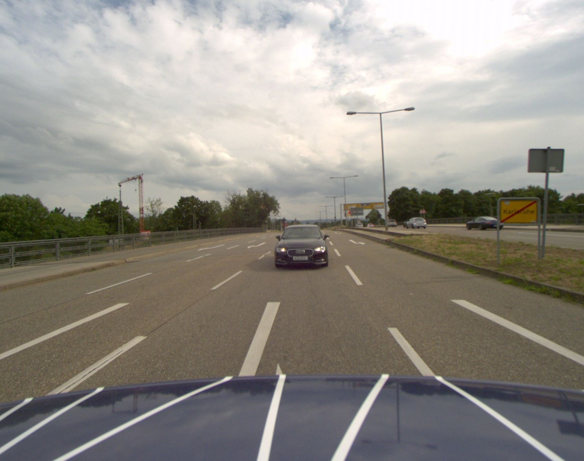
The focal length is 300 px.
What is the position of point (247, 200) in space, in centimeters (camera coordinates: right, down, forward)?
(-1157, -773, 7783)

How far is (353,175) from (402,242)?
46228 millimetres

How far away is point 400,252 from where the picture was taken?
46.2 ft

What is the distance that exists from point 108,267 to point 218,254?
553 centimetres

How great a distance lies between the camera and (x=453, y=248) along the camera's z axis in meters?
12.2

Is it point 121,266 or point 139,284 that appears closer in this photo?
point 139,284

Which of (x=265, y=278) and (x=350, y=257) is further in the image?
(x=350, y=257)

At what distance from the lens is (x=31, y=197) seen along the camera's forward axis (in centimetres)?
6602

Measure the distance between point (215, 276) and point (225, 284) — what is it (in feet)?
4.90

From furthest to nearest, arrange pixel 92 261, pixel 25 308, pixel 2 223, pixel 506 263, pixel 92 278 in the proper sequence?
pixel 2 223 > pixel 92 261 > pixel 92 278 > pixel 506 263 > pixel 25 308

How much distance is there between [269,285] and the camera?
7.98 metres

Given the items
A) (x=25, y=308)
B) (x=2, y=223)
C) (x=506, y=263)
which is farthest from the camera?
(x=2, y=223)

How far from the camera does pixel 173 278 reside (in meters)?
9.78

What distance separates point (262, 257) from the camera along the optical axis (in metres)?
14.1

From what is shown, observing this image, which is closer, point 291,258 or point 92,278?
point 291,258

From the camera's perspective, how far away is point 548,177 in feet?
25.5

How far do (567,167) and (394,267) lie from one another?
5.09m

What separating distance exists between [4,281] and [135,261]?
527 cm

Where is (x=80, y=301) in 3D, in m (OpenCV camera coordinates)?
(-5.15, 1.72, 7.25)

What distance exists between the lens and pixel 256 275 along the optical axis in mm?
9710

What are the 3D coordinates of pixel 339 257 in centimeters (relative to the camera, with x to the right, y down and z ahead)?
(197, 115, 1297)

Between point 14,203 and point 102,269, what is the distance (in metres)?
71.6

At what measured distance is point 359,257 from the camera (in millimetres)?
12833
